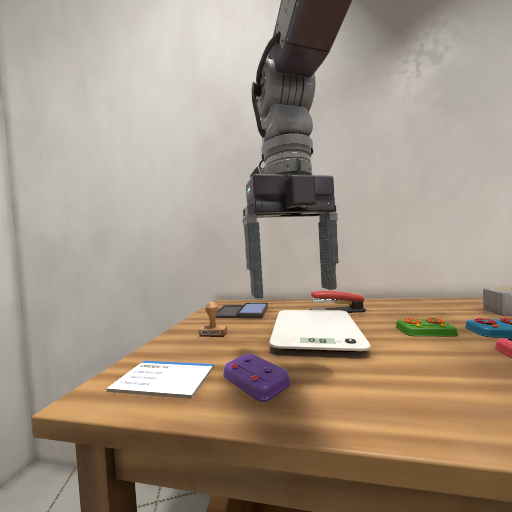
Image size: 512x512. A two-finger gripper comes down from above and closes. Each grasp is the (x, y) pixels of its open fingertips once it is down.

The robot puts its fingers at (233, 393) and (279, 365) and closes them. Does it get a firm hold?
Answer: Yes

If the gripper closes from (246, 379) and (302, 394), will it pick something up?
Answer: No

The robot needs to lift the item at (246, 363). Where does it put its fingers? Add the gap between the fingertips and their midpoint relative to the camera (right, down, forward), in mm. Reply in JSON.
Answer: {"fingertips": [[250, 402], [291, 373]], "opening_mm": 80, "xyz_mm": [22, 170, 294]}

